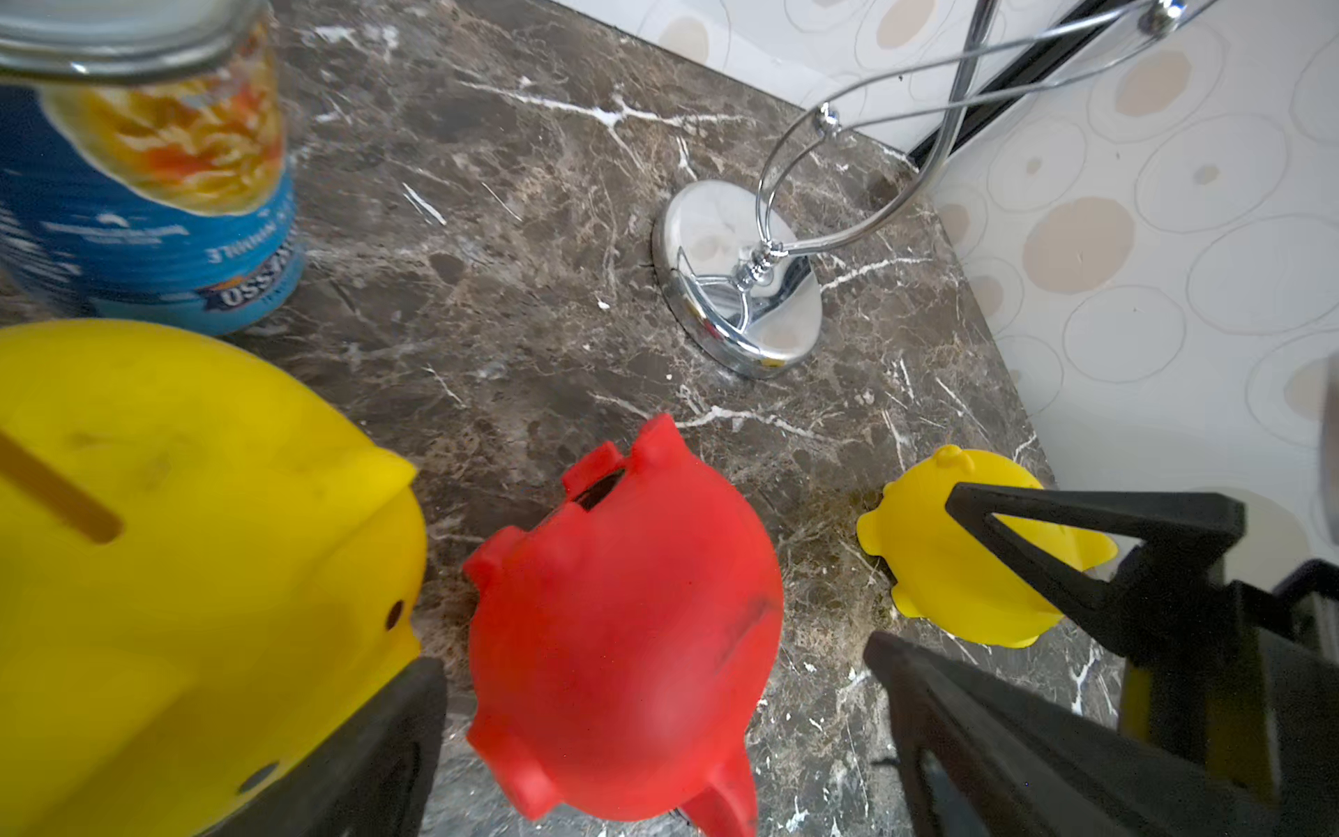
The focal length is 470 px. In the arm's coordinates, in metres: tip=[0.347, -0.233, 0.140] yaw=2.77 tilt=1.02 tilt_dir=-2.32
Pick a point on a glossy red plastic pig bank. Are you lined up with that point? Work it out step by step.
Glossy red plastic pig bank: at (623, 581)
Going straight down, the gripper lands at: (593, 677)
Error right in the image ≈ 0.006 m
Error up in the image ≈ 0.023 m
Image right, in the arm's axes = (cos(yaw), sin(yaw)) = (cos(2.77), sin(2.77)) = (-0.932, 0.363)
Image up, in the arm's axes = (-sin(yaw), cos(yaw)) = (-0.363, -0.932)
Move = error right * image right + error up * image up = 0.006 * (-0.932, 0.363) + 0.023 * (-0.363, -0.932) = (-0.014, -0.019) m
New position = tip + move = (0.347, -0.233) + (-0.014, -0.019) = (0.333, -0.252) m
Distance to move = sqrt((-0.014)^2 + (-0.019)^2) = 0.024 m
Lined up (within 0.02 m)? 0.024 >= 0.02, so no
